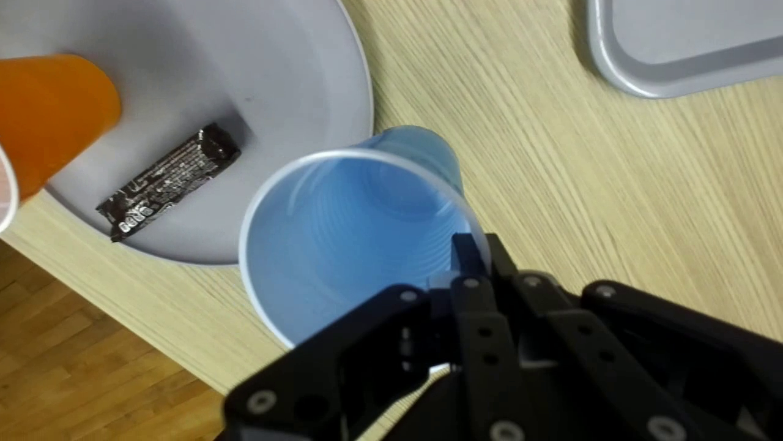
Input: Someone facing the camera is told to glance toward the dark shiny wrapper. With 12 o'clock straight ahead, should they glance nearer 9 o'clock or 3 o'clock?
Output: 3 o'clock
Input: From the camera's view, which side of the orange cup at (61, 109) faces away from the blue cup at (359, 210), left or right, so a sideways reach there won't hit the blue cup at (359, 210)?
Output: Left
Input: Trimming the image upward from its lower edge, which of the orange cup at (61, 109) or the blue cup at (359, 210) is the first to be trimmed off?
Output: The blue cup
Input: Using only one horizontal arrow key, which one, right or left, walks a crosshair from the dark shiny wrapper onto the blue cup at (359, 210)?
Output: Right
Input: Sorting the orange cup at (61, 109) and the blue cup at (359, 210) by pixel row counted from the top, smallest first, which ends up first in the list: the blue cup at (359, 210) or the orange cup at (61, 109)?
Output: The orange cup
